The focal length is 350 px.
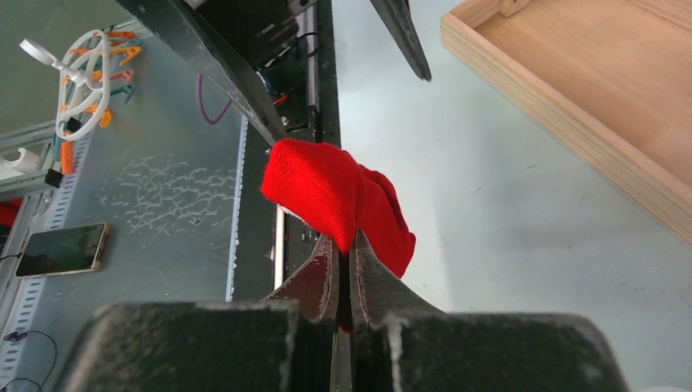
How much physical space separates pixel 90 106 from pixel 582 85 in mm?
836

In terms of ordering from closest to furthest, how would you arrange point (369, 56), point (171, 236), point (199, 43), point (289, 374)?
point (289, 374) < point (199, 43) < point (171, 236) < point (369, 56)

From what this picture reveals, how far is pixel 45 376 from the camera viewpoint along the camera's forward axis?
48.5 cm

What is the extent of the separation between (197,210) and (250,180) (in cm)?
9.4

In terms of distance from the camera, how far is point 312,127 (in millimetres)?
539

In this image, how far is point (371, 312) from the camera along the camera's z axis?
0.069 metres

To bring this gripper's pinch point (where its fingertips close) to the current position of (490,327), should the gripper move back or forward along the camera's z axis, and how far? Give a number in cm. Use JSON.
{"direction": "back", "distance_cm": 11.7}

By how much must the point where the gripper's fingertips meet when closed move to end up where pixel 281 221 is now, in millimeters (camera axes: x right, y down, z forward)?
(-91, 18, 335)

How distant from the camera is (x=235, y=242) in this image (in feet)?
1.608

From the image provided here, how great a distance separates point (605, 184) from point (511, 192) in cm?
10.0

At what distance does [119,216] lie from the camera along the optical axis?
1.879ft

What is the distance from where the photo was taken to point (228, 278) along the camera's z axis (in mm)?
470

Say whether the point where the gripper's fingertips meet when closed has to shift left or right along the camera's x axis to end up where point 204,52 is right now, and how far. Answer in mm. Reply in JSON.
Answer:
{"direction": "left", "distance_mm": 66}

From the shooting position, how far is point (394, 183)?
469 millimetres

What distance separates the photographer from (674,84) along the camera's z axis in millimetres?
417

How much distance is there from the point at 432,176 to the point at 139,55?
0.699m

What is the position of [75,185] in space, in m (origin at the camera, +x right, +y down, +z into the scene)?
(-0.500, -0.019, 0.637)

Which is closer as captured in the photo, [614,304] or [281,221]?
[614,304]

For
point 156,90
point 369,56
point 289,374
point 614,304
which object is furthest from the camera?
point 156,90

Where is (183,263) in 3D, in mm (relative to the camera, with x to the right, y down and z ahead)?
(-237, 96, 499)

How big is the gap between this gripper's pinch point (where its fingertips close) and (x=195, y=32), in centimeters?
11.5

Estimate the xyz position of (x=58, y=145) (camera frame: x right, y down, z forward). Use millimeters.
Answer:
(-565, -98, 676)

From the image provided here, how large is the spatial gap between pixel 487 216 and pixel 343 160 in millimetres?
331

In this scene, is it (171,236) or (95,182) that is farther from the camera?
(95,182)

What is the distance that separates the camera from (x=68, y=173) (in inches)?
25.74

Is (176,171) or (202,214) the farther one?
(176,171)

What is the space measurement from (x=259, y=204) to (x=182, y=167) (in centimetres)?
17.6
